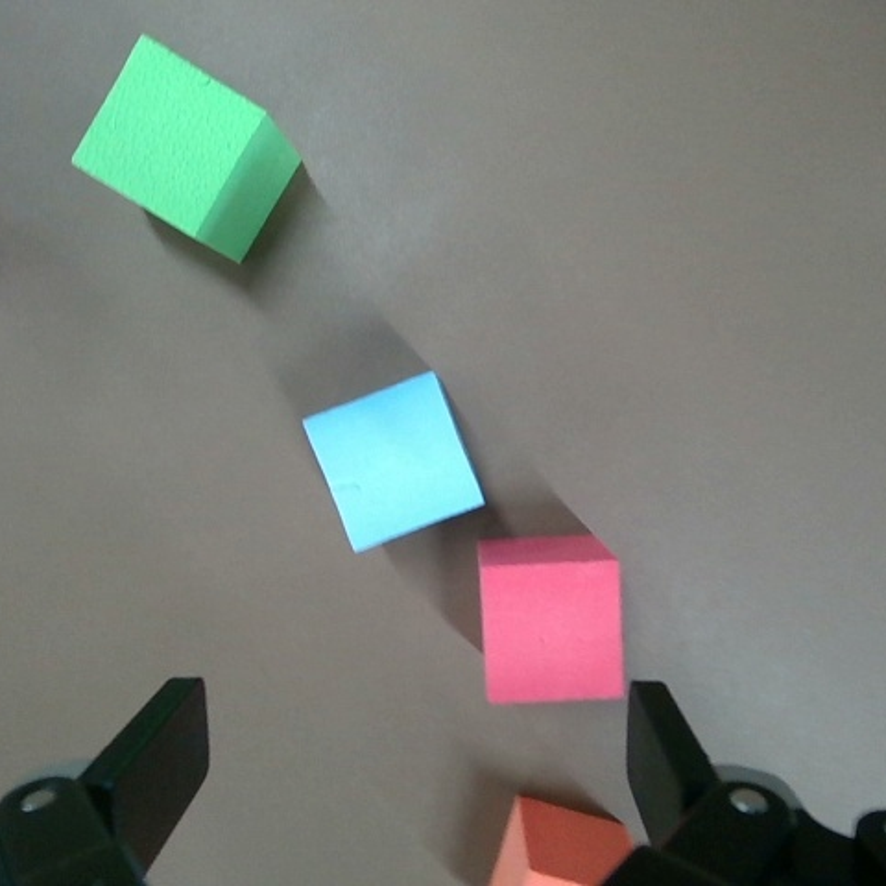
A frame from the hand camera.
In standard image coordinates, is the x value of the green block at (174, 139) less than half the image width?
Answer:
Yes
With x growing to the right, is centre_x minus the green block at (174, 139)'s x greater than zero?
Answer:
Yes
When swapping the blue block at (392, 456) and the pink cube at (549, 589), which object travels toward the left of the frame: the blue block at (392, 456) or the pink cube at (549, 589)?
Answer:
The pink cube
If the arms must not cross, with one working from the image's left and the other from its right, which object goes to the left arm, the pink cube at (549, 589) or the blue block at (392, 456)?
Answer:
The blue block
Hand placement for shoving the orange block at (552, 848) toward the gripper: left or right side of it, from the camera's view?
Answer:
Right
